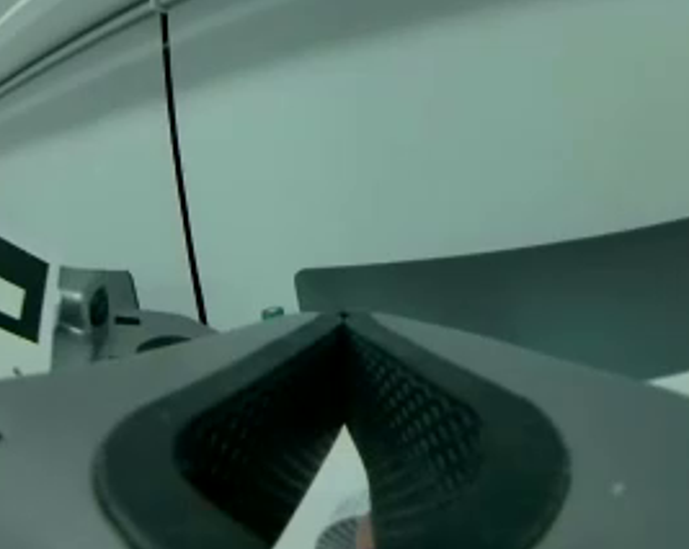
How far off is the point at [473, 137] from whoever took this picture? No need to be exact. approximately 0.73 m
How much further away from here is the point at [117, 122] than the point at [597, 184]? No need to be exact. approximately 0.41 m
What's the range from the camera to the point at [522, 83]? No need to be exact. approximately 0.66 m
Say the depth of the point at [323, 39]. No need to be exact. approximately 0.78 m
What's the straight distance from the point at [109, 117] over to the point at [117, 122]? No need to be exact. approximately 0.05 m
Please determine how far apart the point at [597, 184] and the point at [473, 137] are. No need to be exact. approximately 0.27 m
